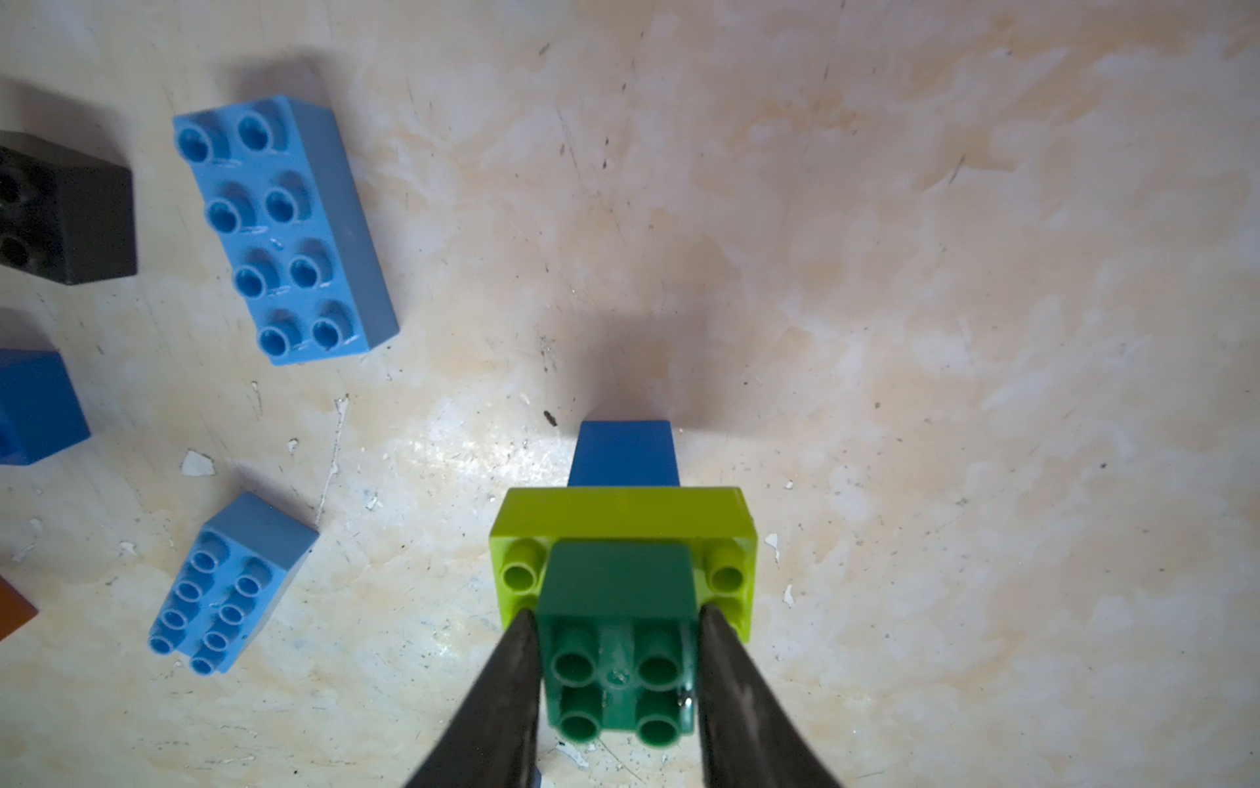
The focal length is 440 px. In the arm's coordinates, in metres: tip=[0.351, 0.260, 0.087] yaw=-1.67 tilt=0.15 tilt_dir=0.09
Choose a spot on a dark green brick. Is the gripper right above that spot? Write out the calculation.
Dark green brick: pixel (617, 675)
Where the gripper would land: (619, 633)
Error right in the picture ~ 0.000 m
Error up in the picture ~ 0.003 m
Picture right, in the arm's axes = (cos(yaw), sin(yaw)) = (cos(-1.67), sin(-1.67)) = (-0.099, -0.995)
Picture up, in the arm's axes = (-sin(yaw), cos(yaw)) = (0.995, -0.099)
Move = error right * picture right + error up * picture up = 0.000 * (-0.099, -0.995) + 0.003 * (0.995, -0.099) = (0.003, 0.000) m
Target = tip + move = (0.351, 0.260) + (0.003, 0.000) = (0.354, 0.260) m
Distance to move = sqrt(0.003**2 + 0.000**2) = 0.003 m
Lined up (within 0.02 m)? 0.003 < 0.02, so yes
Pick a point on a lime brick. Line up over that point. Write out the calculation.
Lime brick: pixel (615, 511)
Where the gripper would land: (619, 633)
Error right in the picture ~ -0.001 m
Error up in the picture ~ 0.022 m
Picture right, in the arm's axes = (cos(yaw), sin(yaw)) = (cos(-1.67), sin(-1.67)) = (-0.099, -0.995)
Picture up, in the arm's axes = (-sin(yaw), cos(yaw)) = (0.995, -0.099)
Move = error right * picture right + error up * picture up = -0.001 * (-0.099, -0.995) + 0.022 * (0.995, -0.099) = (0.022, -0.001) m
Target = tip + move = (0.351, 0.260) + (0.022, -0.001) = (0.373, 0.259) m
Distance to move = sqrt(0.022**2 + (-0.001)**2) = 0.022 m
Already lined up (within 0.02 m)? 0.022 >= 0.02, so no
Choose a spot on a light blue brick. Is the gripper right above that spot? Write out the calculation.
Light blue brick: pixel (286, 224)
Where the gripper would land: (619, 633)
Error right in the picture ~ -0.089 m
Error up in the picture ~ 0.078 m
Picture right, in the arm's axes = (cos(yaw), sin(yaw)) = (cos(-1.67), sin(-1.67)) = (-0.099, -0.995)
Picture up, in the arm's axes = (-sin(yaw), cos(yaw)) = (0.995, -0.099)
Move = error right * picture right + error up * picture up = -0.089 * (-0.099, -0.995) + 0.078 * (0.995, -0.099) = (0.086, 0.081) m
Target = tip + move = (0.351, 0.260) + (0.086, 0.081) = (0.437, 0.341) m
Distance to move = sqrt(0.086**2 + 0.081**2) = 0.118 m
Lined up (within 0.02 m)? 0.118 >= 0.02, so no
